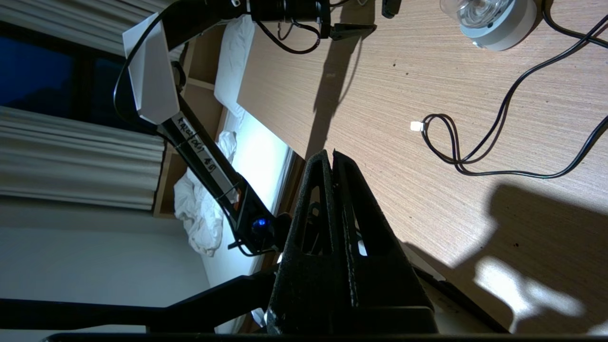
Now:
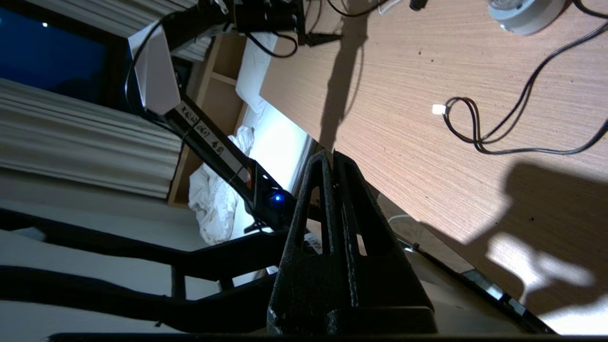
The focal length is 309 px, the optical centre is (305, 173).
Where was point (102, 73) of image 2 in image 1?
[73, 86]
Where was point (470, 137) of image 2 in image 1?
[450, 155]
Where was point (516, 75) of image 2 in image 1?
[491, 93]
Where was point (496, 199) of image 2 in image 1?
[480, 222]
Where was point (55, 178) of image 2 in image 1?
[32, 199]
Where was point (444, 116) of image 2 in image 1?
[423, 132]
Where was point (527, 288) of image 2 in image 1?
[516, 316]
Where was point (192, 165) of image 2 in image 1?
[175, 174]
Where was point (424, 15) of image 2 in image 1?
[397, 25]
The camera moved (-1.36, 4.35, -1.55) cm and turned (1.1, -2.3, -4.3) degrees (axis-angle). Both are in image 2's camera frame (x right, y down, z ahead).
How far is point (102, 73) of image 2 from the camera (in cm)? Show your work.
Same point in image 1: (73, 86)
Lens distortion: small
Without the rotation = (73, 86) rotated by (-1.1, 2.3, 4.3) degrees = (100, 79)
Disparity in y = 79 - 73 = 6 px, too small to triangulate
Depth: about 219.8 cm
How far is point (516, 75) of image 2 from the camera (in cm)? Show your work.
Same point in image 1: (491, 93)
Lens distortion: small
Without the rotation = (491, 93) rotated by (-1.1, 2.3, 4.3) degrees = (513, 112)
Disparity in y = 112 - 75 = 37 px
Pixels from centre = 112 - 173 = -61 px
Depth = (focal length * move down - pixels from centre * move ahead) / disparity = (309 * 4.35 - (-61) * (-1.55)) / 37 = (1344.15 - 94.55) / 37 = 1249.6 / 37 = 33.8 cm
